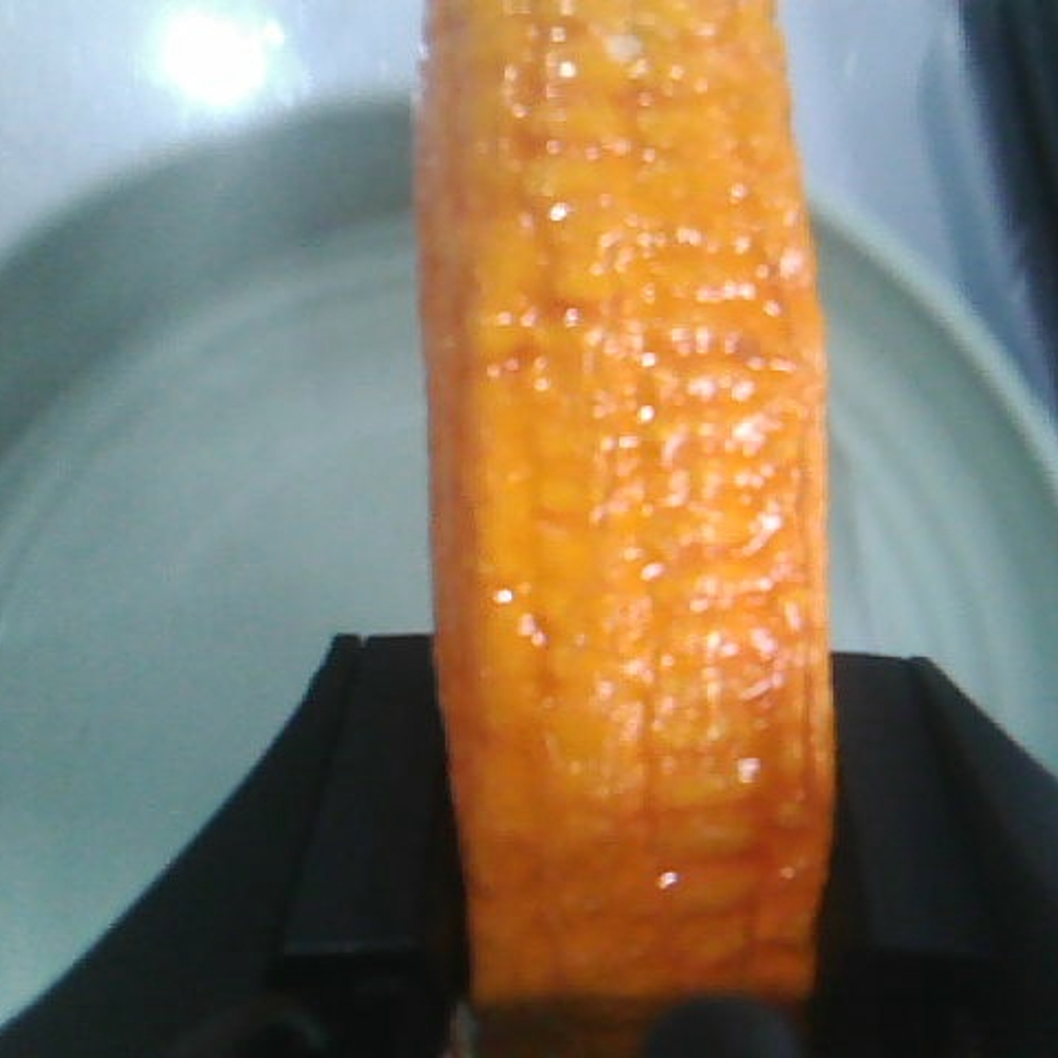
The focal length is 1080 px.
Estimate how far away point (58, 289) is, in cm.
15.3
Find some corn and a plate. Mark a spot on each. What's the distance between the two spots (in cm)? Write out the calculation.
Corn: at (624, 530), depth ≈ 8.1 cm
Plate: at (131, 552), depth ≈ 16.6 cm
Offset across the image ≈ 7.7 cm
Depth offset = 16.6 − 8.1 = 8.5 cm
Distance = √(offset across the image² + depth offset²) = √(7.7² + 8.5²) = 11.5 cm
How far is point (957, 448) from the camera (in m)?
0.165
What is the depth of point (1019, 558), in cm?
16.4
